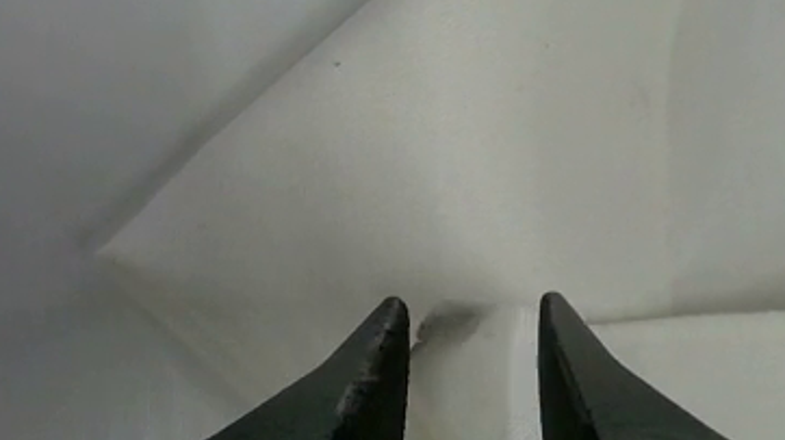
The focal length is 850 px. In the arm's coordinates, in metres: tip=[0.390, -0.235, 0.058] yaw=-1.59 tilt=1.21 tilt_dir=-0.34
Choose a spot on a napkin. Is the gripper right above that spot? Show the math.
Napkin: at (636, 118)
Where the gripper would land: (333, 327)
Gap right in the image ≈ 0.099 m
Gap up in the image ≈ 0.067 m
Image right, in the arm's axes = (cos(yaw), sin(yaw)) = (cos(-1.59), sin(-1.59)) = (-0.019, -1.000)
Image up, in the arm's axes = (-sin(yaw), cos(yaw)) = (1.000, -0.019)
Move = gap right × image right + gap up × image up = 0.099 × (-0.019, -1.000) + 0.067 × (1.000, -0.019) = (0.065, -0.100) m
Target = tip + move = (0.390, -0.235) + (0.065, -0.100) = (0.455, -0.335) m
Distance to move = √(0.065² + (-0.100)²) = 0.119 m
Lined up (within 0.02 m)? 0.119 ≥ 0.02, so no
